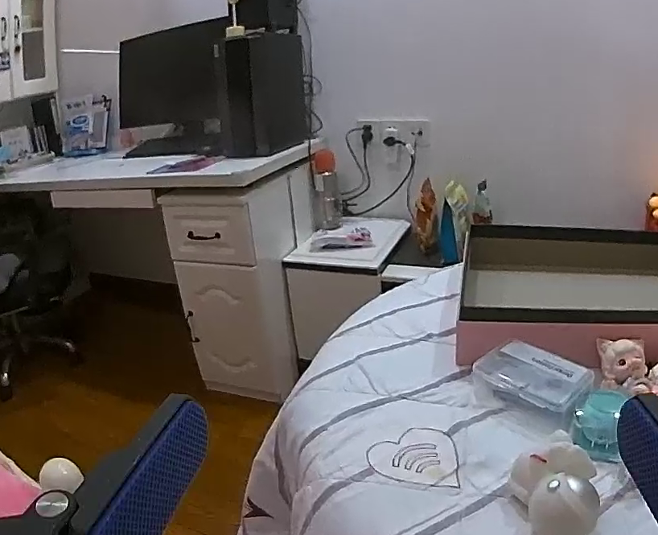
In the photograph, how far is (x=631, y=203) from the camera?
4.507ft

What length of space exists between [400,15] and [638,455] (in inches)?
63.31

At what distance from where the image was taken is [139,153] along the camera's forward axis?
1775 mm

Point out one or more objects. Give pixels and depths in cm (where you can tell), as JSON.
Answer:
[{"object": "white desk", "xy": [228, 208], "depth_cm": 130.1}, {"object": "clear plastic case", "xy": [533, 377]}, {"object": "teal dome", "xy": [598, 421], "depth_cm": 31.3}, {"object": "office chair", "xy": [10, 289], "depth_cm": 157.0}, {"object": "pearly white rabbit toy", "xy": [561, 494], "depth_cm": 23.7}]

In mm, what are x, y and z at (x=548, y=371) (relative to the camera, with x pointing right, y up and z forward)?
(173, -85, 362)

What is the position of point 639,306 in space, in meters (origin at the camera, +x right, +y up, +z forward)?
(0.350, -0.048, 0.485)

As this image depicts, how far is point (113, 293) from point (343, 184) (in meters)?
1.435

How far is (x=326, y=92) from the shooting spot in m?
1.637

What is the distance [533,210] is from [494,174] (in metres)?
0.176

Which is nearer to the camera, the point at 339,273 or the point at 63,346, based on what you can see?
the point at 339,273

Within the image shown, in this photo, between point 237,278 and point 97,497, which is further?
point 237,278

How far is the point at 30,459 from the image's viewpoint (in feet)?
4.243

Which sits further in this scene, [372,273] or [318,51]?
[318,51]

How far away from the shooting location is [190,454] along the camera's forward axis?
10.3 cm

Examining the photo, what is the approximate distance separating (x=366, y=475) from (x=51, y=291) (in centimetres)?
177.2

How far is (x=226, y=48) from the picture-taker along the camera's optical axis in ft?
4.388

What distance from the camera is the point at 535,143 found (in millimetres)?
1436

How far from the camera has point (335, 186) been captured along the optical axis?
1647 mm
